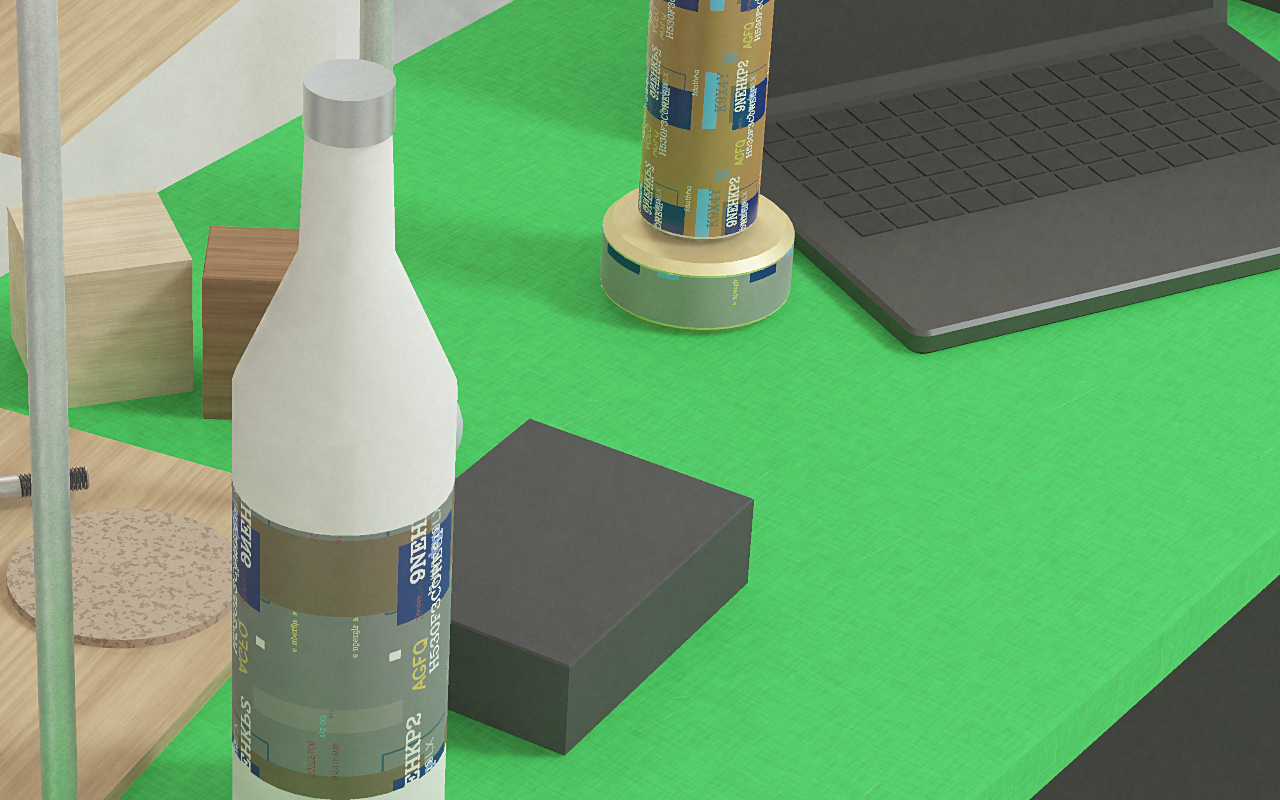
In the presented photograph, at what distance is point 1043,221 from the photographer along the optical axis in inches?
73.07

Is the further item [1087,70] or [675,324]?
[1087,70]

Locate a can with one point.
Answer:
(696, 271)

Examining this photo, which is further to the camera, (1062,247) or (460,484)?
(1062,247)

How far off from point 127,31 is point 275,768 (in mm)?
261

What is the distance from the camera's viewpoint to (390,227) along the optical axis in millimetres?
1331

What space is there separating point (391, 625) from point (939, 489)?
1.202 feet

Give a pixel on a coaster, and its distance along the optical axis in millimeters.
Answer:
(136, 578), 1574 millimeters

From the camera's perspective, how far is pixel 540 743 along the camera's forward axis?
151.1 centimetres

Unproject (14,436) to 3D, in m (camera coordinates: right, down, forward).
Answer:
(-0.256, 0.015, 1.664)

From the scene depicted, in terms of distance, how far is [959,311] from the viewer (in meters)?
1.782

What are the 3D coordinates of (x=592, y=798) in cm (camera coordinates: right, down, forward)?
(-1.7, 14.6, 148.7)

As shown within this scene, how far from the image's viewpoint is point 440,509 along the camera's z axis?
1.375 m

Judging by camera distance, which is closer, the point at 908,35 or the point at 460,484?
the point at 460,484

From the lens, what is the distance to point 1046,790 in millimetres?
2397

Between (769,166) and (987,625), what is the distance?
0.360 metres

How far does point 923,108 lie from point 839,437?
0.285 metres

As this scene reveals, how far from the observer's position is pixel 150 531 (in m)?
1.602

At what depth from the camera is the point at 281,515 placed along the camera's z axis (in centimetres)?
135.7
